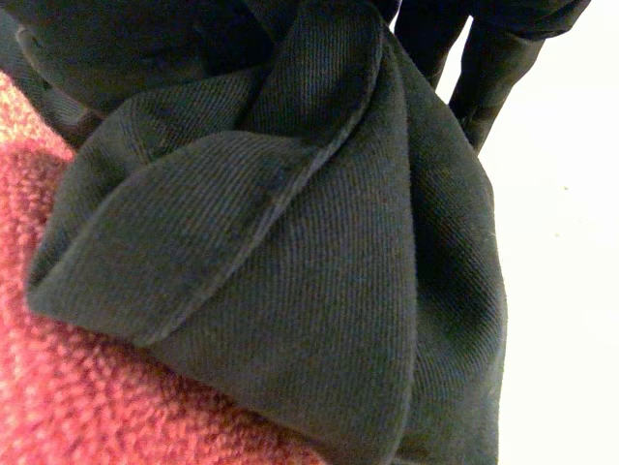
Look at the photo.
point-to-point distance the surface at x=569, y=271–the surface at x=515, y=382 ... 16.1 cm
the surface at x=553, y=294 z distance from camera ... 47.6 cm
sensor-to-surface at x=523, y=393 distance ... 43.9 cm
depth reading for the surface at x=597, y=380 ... 43.9 cm
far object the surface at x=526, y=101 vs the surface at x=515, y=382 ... the surface at x=526, y=101
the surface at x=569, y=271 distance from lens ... 48.4 cm
